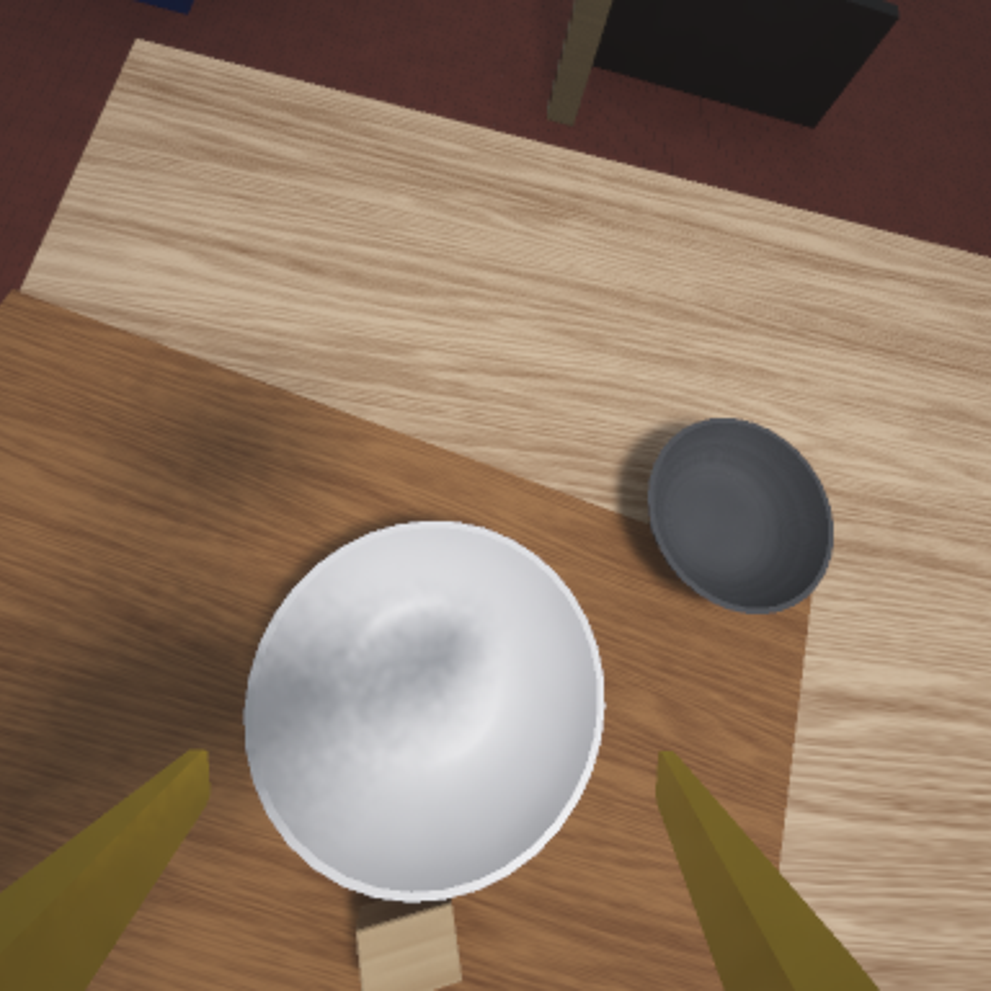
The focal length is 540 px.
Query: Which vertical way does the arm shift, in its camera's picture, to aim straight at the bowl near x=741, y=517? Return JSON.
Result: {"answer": "up"}
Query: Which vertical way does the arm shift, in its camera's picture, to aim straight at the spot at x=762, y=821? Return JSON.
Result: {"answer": "down"}
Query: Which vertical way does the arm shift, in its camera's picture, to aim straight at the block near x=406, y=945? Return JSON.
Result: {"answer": "down"}
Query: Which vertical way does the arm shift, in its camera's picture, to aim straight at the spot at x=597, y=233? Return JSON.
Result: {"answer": "up"}
